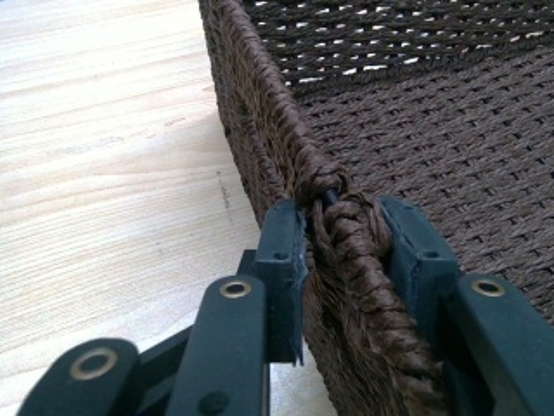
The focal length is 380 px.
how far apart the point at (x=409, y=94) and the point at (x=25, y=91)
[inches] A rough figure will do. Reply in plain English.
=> distance from the point at (x=409, y=94) to the point at (x=25, y=91) is roughly 11 inches
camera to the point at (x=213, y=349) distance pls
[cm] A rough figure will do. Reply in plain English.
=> The point at (x=213, y=349) appears at a camera distance of 6 centimetres.
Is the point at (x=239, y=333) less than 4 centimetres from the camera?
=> No.
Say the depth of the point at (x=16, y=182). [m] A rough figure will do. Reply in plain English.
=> Seen from the camera, the point at (x=16, y=182) lies at a depth of 0.25 metres.
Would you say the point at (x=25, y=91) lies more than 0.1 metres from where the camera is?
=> Yes.
